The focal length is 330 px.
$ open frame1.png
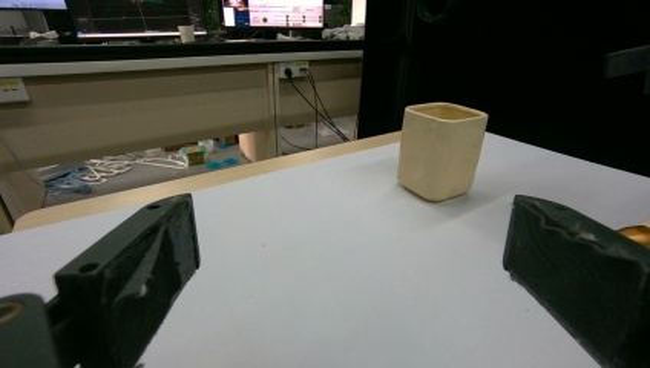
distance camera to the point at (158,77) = 55.4 in
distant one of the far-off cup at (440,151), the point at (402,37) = the point at (402,37)
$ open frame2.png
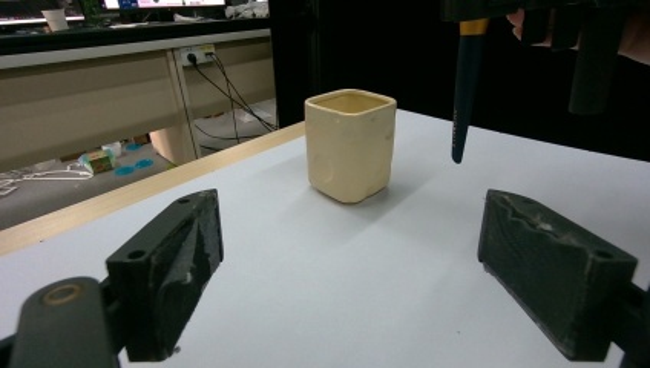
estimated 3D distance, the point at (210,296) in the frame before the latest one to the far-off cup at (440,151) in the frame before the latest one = 11.5 in
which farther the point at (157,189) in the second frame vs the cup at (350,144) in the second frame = the point at (157,189) in the second frame
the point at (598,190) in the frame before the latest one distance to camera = 18.9 in
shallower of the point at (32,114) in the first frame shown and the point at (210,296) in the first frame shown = the point at (210,296) in the first frame shown
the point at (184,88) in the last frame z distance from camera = 61.4 in
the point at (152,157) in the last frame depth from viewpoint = 82.0 in
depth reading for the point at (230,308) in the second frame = 10.2 in
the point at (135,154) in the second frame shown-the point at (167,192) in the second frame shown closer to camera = the point at (167,192) in the second frame shown
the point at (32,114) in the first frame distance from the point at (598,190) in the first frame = 66.3 in
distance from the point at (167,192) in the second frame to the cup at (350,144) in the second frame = 9.5 in
